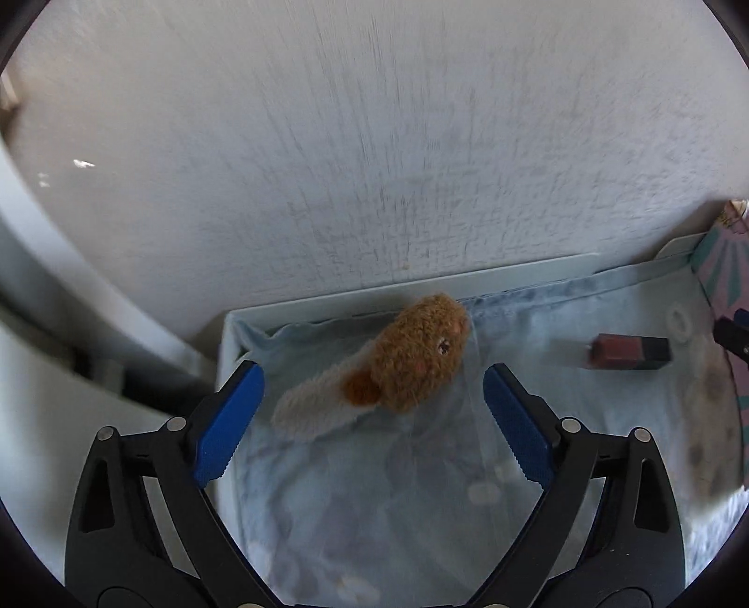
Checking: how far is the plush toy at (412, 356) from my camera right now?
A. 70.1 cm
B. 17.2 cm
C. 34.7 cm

B. 17.2 cm

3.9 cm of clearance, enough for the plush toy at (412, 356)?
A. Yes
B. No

B. No

